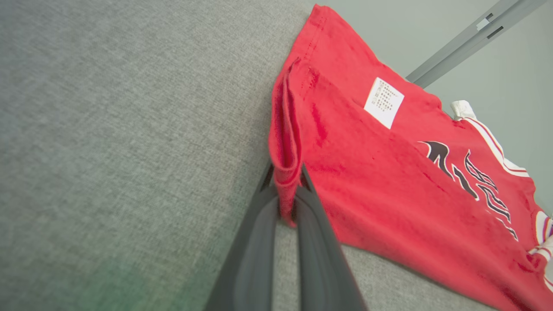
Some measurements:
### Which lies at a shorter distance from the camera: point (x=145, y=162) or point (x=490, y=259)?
Point (x=145, y=162).

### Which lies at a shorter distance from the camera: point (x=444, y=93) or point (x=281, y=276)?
Point (x=281, y=276).

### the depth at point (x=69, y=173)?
7.3 cm.

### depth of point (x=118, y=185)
7.8 cm.

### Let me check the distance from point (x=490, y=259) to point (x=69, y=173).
25.7 cm.

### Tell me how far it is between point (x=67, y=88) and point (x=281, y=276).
12.0 cm.

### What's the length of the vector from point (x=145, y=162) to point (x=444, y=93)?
77.8 cm.

